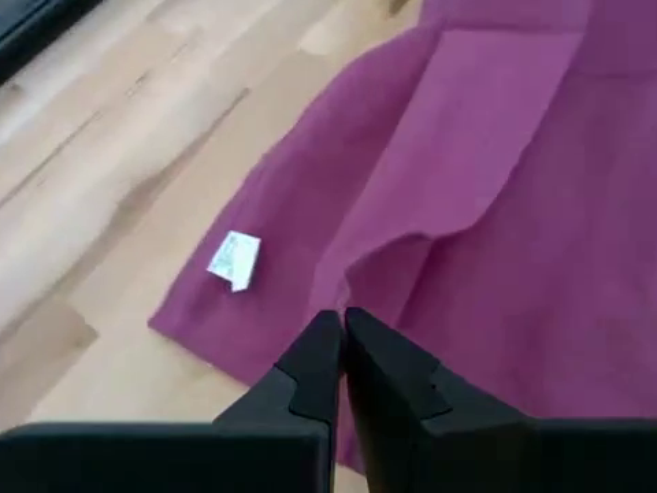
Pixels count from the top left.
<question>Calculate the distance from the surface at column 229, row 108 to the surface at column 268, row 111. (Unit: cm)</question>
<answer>Around 2.8 cm, point to point.</answer>
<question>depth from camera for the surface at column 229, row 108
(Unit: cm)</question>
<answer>The camera is 28.6 cm from the surface at column 229, row 108.</answer>
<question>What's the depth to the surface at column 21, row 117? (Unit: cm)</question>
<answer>Roughly 30.7 cm from the viewpoint.</answer>
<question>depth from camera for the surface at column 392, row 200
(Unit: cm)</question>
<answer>20.9 cm.</answer>
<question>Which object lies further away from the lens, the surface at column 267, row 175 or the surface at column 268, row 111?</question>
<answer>My answer is the surface at column 268, row 111.</answer>
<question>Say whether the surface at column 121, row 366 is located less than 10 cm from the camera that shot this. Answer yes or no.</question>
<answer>no</answer>
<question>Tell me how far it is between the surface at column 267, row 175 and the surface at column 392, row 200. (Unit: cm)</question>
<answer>Around 7.4 cm.</answer>
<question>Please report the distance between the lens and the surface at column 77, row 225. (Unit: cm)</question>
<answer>26.0 cm, roughly.</answer>
